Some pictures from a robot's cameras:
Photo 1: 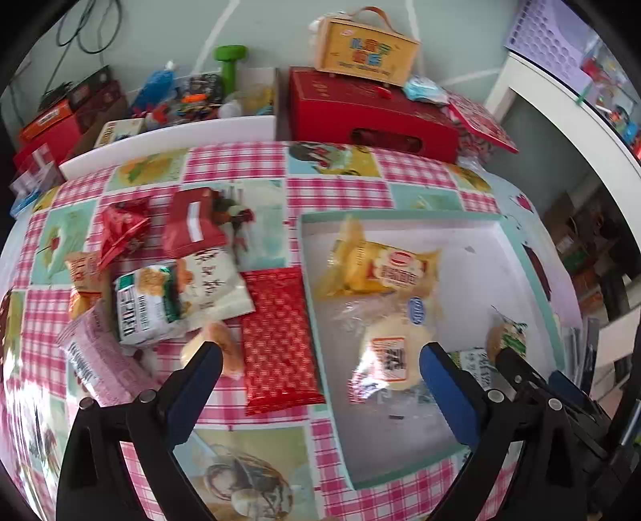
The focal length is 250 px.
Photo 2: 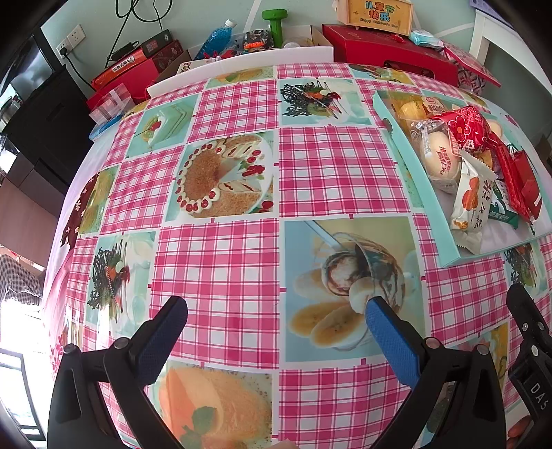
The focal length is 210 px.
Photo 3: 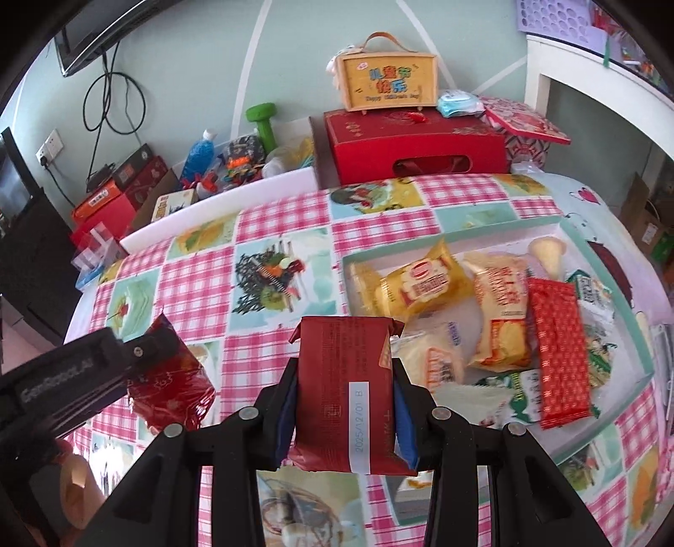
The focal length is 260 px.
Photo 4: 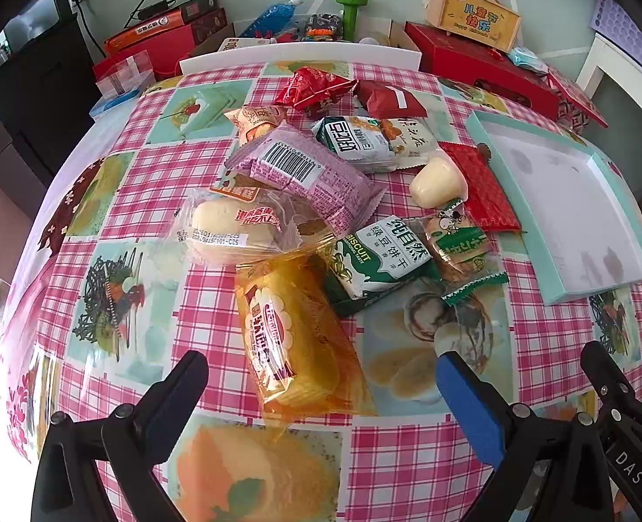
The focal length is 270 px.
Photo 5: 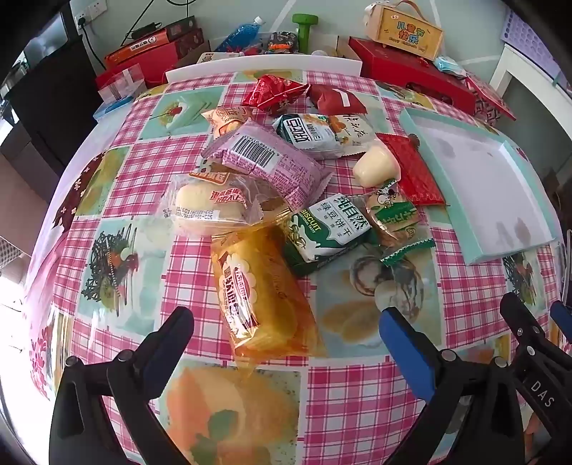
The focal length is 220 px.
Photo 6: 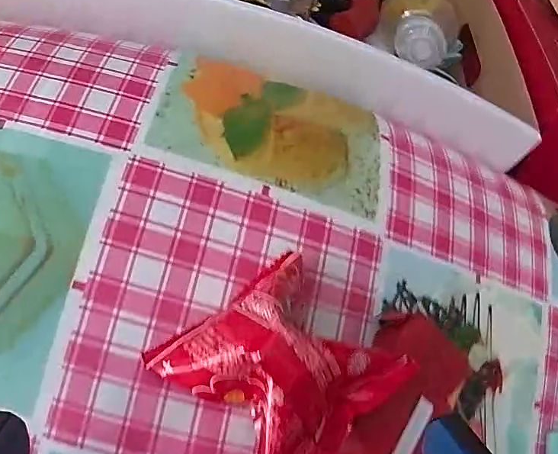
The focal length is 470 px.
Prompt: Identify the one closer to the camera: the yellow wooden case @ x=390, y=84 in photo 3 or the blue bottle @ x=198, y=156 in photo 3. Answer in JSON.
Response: {"answer": "yellow wooden case"}

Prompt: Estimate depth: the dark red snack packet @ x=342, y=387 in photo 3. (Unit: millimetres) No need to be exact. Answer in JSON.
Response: {"answer_mm": 99}

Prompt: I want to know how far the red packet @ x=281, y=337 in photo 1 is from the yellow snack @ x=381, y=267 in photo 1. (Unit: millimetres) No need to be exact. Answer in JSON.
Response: {"answer_mm": 93}

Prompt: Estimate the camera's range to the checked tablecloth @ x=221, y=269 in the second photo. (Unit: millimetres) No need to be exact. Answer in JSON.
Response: {"answer_mm": 173}

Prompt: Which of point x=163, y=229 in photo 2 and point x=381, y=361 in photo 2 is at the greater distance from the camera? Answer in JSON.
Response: {"answer": "point x=163, y=229 in photo 2"}

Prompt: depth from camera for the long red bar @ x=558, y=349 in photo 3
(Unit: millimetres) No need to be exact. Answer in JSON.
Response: {"answer_mm": 142}

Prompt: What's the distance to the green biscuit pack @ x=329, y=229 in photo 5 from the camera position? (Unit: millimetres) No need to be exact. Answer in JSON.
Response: {"answer_mm": 160}

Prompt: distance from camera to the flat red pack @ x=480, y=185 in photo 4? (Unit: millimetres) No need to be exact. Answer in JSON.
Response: {"answer_mm": 213}

